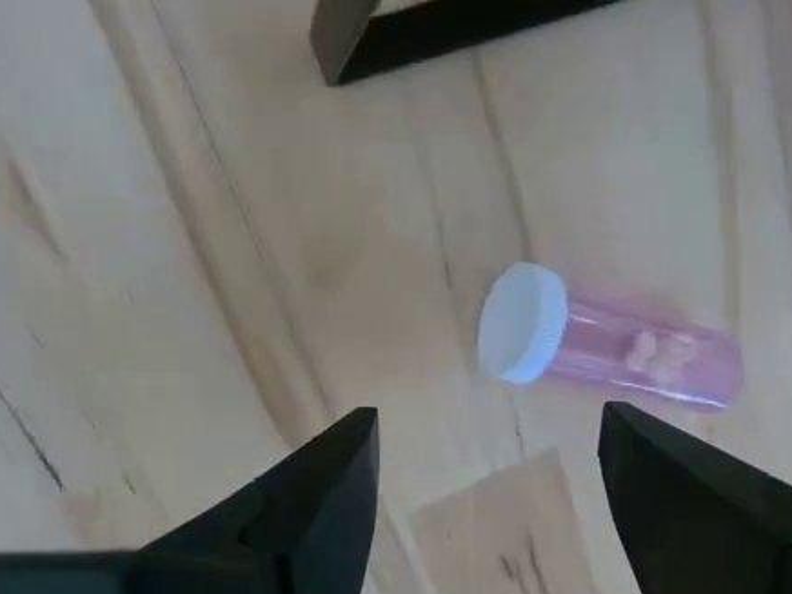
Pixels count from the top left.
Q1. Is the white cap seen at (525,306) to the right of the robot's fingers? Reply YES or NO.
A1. YES

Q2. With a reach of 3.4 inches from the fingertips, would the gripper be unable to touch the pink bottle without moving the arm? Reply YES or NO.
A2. NO

